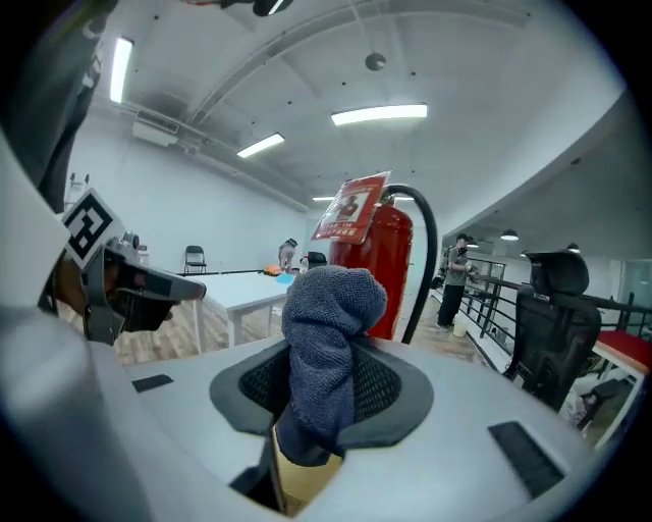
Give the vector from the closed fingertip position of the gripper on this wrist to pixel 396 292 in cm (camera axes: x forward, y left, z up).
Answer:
(9.5, -10.9, 0.6)

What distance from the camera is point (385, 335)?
0.675 feet

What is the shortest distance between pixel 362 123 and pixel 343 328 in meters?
3.894

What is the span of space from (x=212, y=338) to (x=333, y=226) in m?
1.911

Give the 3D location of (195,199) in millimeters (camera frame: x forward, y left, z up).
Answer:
(3039, 3198, 1469)

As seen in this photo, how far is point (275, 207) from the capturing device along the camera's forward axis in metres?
5.443

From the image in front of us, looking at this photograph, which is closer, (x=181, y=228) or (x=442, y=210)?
(x=181, y=228)

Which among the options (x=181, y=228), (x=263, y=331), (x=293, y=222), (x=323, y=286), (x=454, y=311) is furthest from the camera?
(x=293, y=222)

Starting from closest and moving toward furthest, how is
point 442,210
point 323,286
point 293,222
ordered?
point 323,286 < point 442,210 < point 293,222

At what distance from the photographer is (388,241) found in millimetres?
188

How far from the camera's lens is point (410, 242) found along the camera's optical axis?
8.02 inches

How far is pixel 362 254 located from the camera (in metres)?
0.195

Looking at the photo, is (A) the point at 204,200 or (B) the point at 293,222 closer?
(A) the point at 204,200

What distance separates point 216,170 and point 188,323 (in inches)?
152.67

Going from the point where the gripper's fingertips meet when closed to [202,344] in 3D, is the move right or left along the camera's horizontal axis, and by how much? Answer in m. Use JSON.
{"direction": "left", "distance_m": 0.925}

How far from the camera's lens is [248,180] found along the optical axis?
13.584ft

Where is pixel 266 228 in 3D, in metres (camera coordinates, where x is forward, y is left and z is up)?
(5.229, 2.031, 1.046)

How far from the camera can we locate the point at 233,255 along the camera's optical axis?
429.1 cm

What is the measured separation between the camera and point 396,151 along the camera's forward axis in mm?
3281

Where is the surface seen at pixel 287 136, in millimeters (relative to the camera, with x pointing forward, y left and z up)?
(3168, 884, 3016)

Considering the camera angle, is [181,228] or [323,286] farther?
[181,228]

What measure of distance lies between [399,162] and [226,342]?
538.9cm

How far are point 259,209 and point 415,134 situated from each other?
15.987 feet

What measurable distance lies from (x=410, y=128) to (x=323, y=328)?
13.220 feet

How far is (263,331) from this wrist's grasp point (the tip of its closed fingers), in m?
1.995

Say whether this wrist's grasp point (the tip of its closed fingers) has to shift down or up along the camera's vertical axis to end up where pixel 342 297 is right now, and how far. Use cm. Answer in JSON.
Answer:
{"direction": "up", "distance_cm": 3.3}

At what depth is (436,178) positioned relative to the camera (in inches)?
152.76
